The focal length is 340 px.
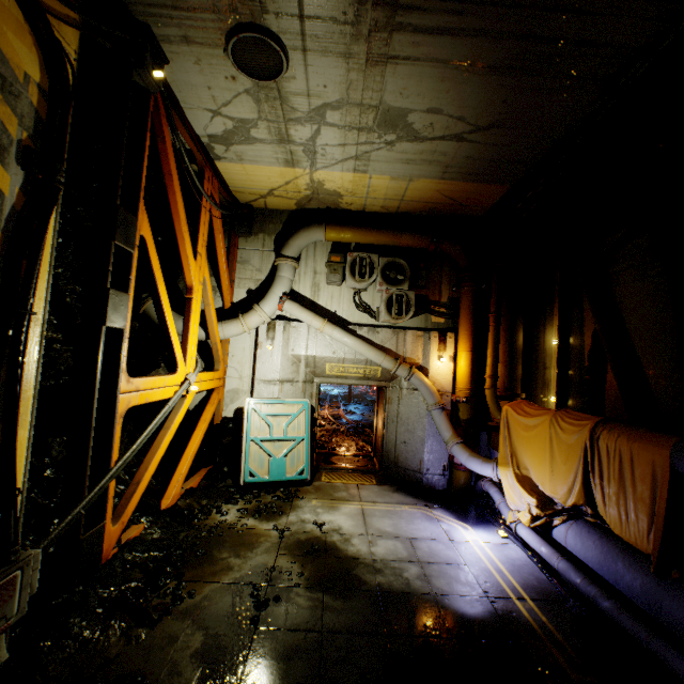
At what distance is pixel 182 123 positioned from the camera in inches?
227

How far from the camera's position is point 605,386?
21.9ft

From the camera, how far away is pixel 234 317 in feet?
28.2

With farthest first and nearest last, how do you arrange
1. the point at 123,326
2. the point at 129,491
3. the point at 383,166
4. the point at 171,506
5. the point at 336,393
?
the point at 336,393, the point at 383,166, the point at 171,506, the point at 129,491, the point at 123,326

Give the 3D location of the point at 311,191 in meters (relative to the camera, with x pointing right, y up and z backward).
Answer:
(-0.74, 3.66, -8.34)

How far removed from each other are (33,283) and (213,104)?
4.30 meters

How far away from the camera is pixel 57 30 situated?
3221 mm

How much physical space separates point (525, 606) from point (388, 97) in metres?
7.50

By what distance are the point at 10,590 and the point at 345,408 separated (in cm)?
1756

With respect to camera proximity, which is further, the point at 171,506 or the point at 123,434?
the point at 123,434

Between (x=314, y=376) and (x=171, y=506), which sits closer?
(x=171, y=506)

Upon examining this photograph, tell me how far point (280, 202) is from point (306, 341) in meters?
3.73

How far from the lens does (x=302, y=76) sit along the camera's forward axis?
495 centimetres

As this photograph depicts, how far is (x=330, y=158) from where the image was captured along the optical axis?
6922 mm

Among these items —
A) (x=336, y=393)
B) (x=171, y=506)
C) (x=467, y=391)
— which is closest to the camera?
(x=171, y=506)

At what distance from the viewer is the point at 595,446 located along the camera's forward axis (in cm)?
518

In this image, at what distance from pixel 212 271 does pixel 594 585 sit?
990 cm

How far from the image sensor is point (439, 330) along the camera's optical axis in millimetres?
9422

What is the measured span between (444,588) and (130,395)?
5.21 meters

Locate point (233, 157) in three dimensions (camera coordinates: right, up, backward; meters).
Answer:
(-2.26, 3.84, -7.12)

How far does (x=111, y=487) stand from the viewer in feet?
15.0

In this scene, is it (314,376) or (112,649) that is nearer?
(112,649)

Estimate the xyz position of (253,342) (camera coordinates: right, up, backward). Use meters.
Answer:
(-2.39, -0.01, -9.27)
